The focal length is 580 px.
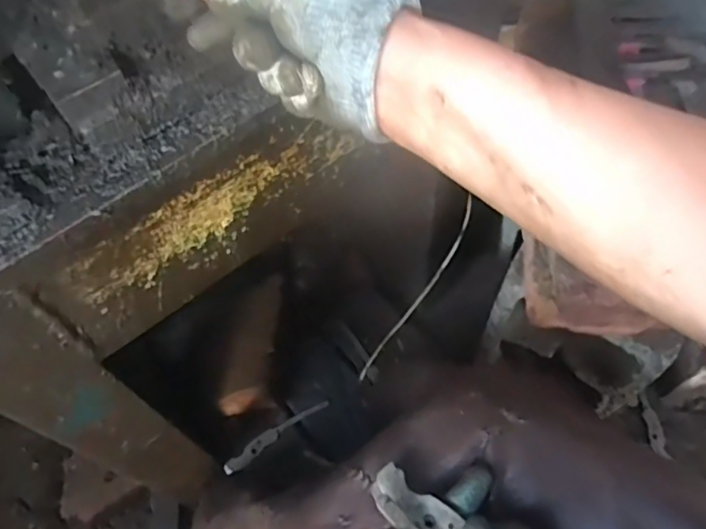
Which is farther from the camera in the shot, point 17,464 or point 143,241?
point 17,464

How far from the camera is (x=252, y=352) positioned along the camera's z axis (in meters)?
0.928

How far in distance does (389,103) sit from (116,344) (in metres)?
0.338

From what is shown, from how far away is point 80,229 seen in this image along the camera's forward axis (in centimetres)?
36.1

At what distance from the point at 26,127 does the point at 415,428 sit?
0.340 meters

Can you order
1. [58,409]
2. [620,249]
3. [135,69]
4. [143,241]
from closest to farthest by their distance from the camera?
[620,249] < [135,69] < [143,241] < [58,409]

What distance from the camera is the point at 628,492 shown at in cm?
38.7

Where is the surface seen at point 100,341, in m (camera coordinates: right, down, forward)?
(-0.209, 0.064, 0.478)

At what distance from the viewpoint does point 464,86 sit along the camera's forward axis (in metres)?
0.260

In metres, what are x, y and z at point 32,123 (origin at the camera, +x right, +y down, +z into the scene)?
(-0.210, -0.092, 0.378)

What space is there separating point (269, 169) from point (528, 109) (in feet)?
0.882

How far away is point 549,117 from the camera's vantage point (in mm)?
248

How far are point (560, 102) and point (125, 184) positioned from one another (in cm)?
26.1

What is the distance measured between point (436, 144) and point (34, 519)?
3.084ft

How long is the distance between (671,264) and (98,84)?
314 mm

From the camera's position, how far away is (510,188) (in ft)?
0.893

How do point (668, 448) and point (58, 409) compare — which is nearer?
point (58, 409)

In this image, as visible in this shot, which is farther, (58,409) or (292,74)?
(58,409)

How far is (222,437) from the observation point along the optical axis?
891 mm

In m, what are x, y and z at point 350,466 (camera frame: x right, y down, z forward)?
(-0.002, 0.151, 0.431)

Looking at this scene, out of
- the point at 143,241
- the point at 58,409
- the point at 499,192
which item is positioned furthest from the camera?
the point at 58,409

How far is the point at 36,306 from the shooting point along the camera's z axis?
0.409 m

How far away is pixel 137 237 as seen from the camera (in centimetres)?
42.9
